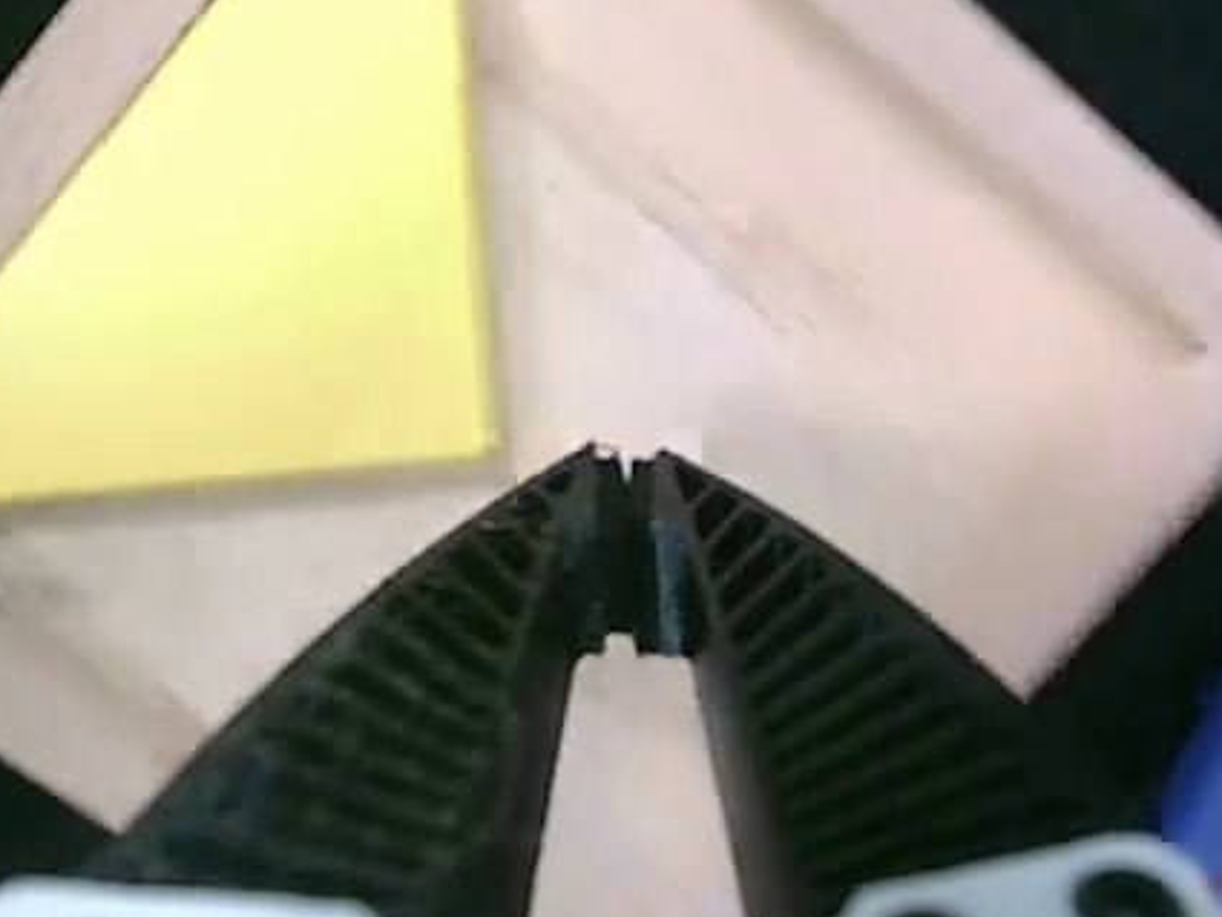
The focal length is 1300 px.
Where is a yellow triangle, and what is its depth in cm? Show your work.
Pixel: (245, 294)
Endpoints: (121, 120), (494, 417)
Span in pixels = √((494 - 121)² + (417 - 120)²) = 477 px
Physical span ≈ 4.9 cm
Depth = focal length × physical span / span in pixels = 1300 × 4.9 / 477 = 13.4 cm
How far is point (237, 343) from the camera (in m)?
0.138
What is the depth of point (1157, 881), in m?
0.079
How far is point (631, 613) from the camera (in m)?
0.125
